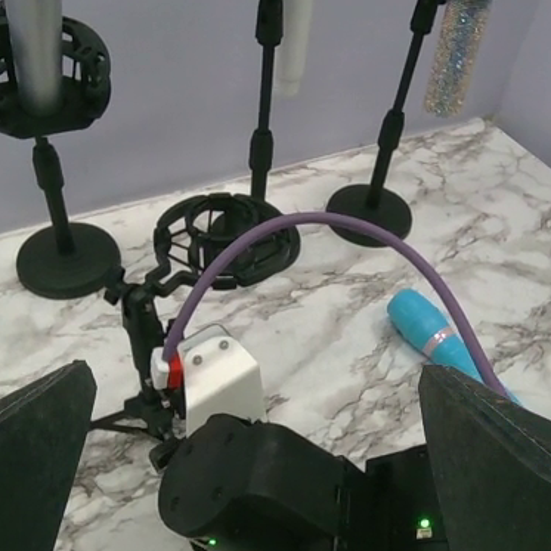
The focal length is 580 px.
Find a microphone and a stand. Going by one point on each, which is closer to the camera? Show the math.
Microphone: at (30, 50), depth ≈ 38.1 cm
Stand: at (367, 201), depth ≈ 72.1 cm
Depths: 38.1 < 72.1
Answer: microphone
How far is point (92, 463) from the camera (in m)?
0.49
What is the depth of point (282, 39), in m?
0.53
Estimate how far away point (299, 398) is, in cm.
55.5
